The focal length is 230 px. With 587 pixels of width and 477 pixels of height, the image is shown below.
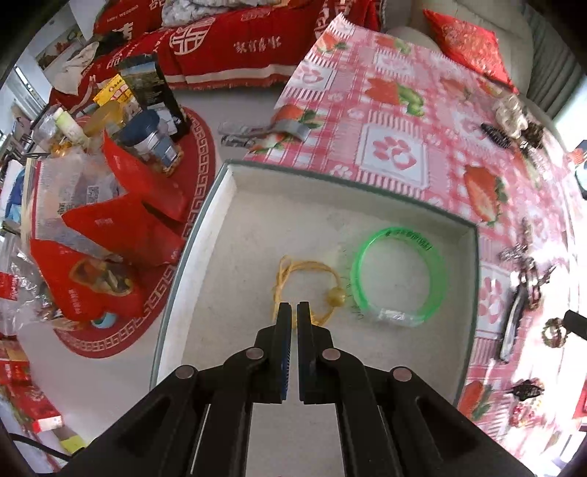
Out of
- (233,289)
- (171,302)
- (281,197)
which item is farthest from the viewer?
(281,197)

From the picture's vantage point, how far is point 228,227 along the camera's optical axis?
0.213 m

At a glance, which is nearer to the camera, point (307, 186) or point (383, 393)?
point (383, 393)

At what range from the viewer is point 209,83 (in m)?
0.865

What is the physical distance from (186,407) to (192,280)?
5.93 inches

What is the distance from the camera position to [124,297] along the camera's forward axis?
0.318 metres

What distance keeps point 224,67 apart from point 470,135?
3.438 ft

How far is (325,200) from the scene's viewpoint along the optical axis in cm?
22.2

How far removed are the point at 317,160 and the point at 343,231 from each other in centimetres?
9.5

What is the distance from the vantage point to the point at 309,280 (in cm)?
20.4

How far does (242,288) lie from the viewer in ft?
0.657

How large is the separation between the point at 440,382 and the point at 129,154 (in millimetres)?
573

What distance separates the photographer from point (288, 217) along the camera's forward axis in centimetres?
21.8

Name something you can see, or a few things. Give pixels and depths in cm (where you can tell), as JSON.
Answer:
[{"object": "single yellowish bead", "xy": [338, 295], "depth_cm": 19.5}, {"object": "green translucent bangle", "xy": [398, 275]}, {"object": "open white box", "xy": [234, 183], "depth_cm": 21.4}, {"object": "yellow cord bracelet", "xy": [293, 271]}]

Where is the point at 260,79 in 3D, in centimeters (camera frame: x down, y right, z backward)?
(-82.0, -16.5, -84.9)

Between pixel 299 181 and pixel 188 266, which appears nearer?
pixel 188 266

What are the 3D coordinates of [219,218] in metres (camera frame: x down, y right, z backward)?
(-0.031, -0.072, -0.204)

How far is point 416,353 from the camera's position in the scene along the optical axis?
18.3cm
